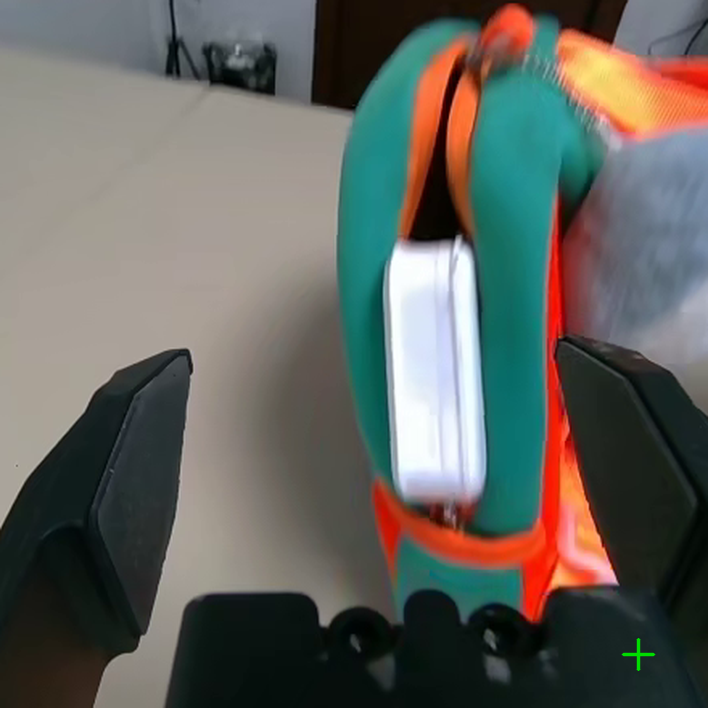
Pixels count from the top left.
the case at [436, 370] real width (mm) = 30
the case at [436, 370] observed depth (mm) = 204
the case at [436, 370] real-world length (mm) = 87
